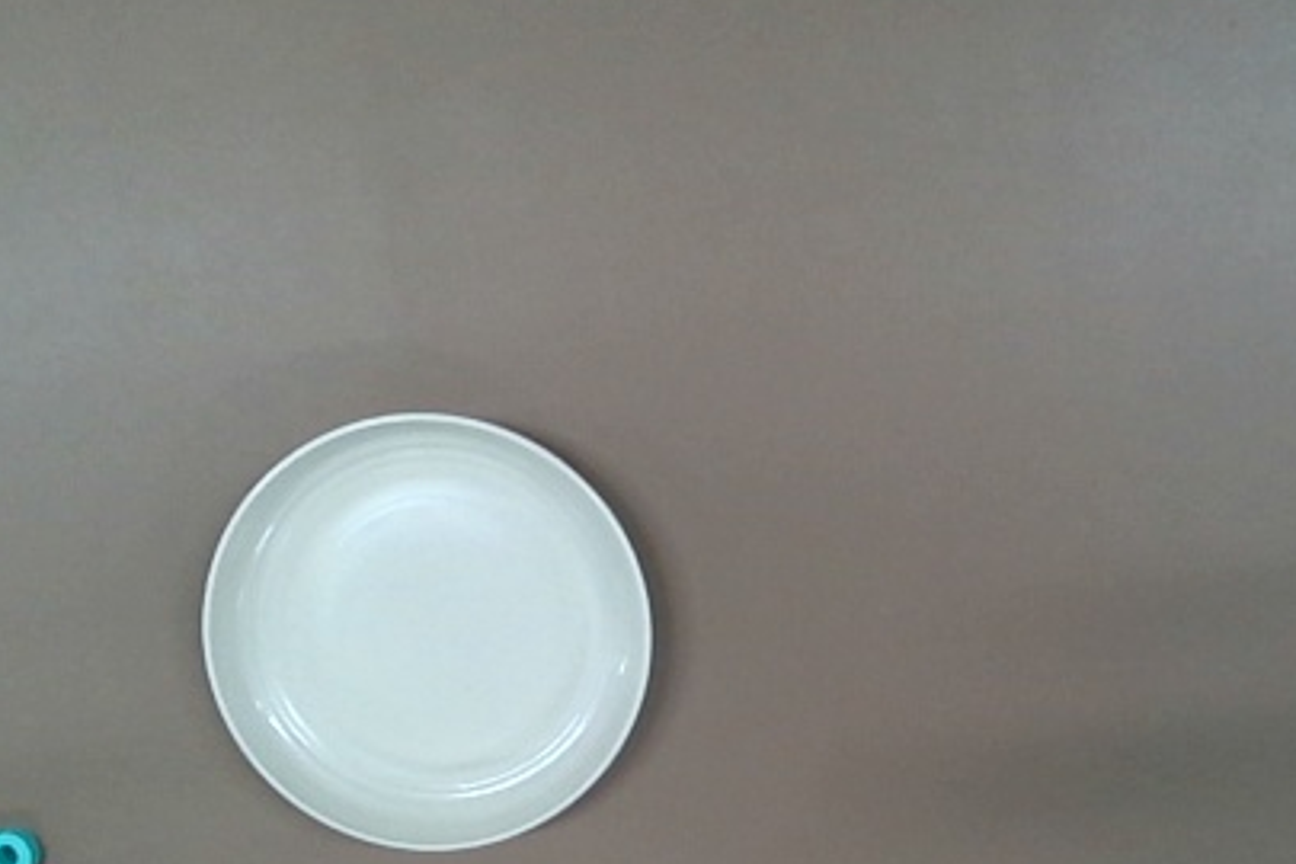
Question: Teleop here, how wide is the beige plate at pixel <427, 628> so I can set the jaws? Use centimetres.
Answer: 20.0 centimetres

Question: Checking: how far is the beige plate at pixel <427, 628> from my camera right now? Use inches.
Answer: 22.3 inches

